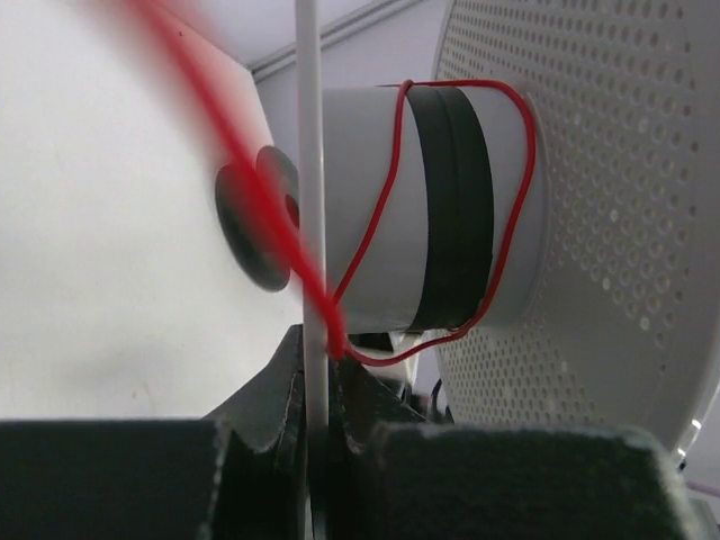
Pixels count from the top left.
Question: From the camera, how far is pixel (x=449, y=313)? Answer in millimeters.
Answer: 146 mm from the camera.

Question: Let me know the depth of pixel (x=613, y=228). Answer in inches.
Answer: The depth is 4.5 in.

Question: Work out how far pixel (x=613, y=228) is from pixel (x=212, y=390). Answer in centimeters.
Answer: roughly 48.3 cm

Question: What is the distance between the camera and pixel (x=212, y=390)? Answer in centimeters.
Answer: The depth is 51.9 cm.

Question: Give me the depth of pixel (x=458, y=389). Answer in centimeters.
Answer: 19.0 cm or so.

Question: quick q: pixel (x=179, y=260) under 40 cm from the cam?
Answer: nope

